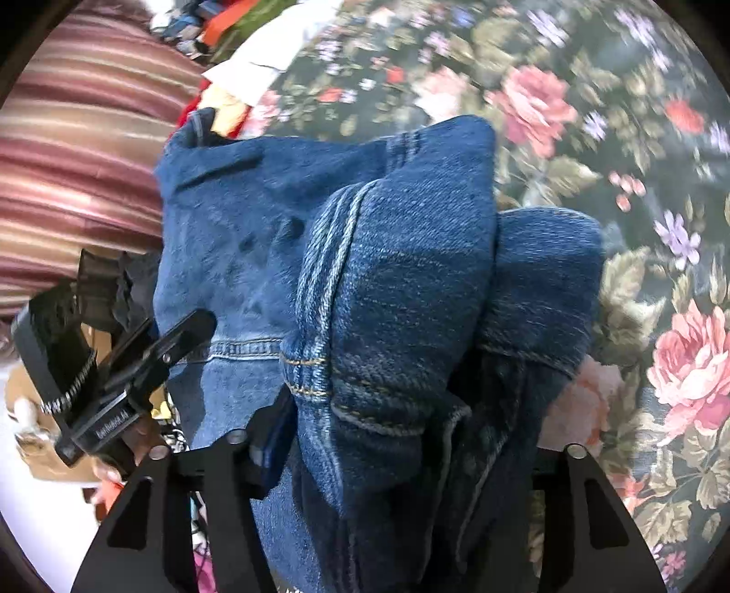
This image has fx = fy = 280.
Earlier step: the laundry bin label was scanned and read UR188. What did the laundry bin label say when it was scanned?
The laundry bin label read UR188.
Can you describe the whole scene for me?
A bundled piece of blue denim clothing sits in front of a black gripper, above a dark fabric printed with pink roses and small purple flowers. On the left there is shiny striped cloth in reddish and tan tones, along with some black equipment. More colourful items are piled near the top left.
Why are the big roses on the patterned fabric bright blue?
The big roses aren't blue; they are pink.
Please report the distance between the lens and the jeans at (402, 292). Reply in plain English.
Estimated at 2.7 in.
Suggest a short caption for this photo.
Gripper with bundled blue denim
